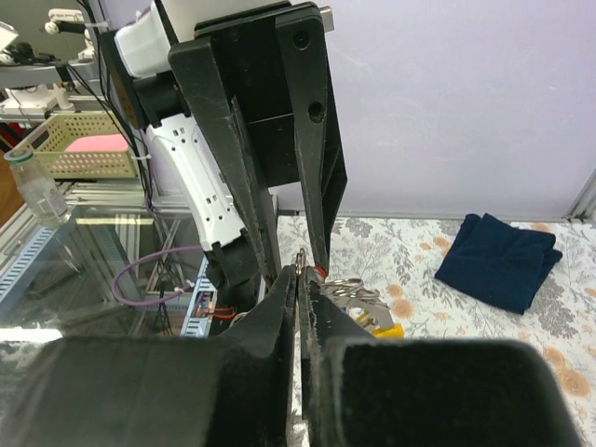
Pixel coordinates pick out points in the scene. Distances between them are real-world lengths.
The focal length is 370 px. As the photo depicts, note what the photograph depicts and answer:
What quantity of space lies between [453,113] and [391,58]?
0.173 m

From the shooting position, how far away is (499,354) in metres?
0.033

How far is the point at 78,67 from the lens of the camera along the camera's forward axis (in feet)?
2.177

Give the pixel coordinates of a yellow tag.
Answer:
[386, 328]

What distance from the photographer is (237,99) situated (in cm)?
18.2

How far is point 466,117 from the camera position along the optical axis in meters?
0.734

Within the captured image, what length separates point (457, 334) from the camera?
23.55 inches

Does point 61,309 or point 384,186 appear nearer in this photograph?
point 61,309

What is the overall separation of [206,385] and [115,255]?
79.8 centimetres

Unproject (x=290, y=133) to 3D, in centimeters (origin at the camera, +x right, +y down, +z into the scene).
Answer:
(-0.6, -5.4, 21.1)

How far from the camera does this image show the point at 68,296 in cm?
65.6

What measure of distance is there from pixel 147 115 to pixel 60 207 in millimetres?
441

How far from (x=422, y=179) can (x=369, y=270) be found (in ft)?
0.907

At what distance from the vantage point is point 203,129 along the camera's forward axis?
178mm

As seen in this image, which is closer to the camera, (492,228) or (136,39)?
(136,39)

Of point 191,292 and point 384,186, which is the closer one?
point 191,292

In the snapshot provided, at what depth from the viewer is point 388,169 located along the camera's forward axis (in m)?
0.822

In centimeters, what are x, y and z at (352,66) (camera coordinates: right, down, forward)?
(9.6, -30.1, 67.9)
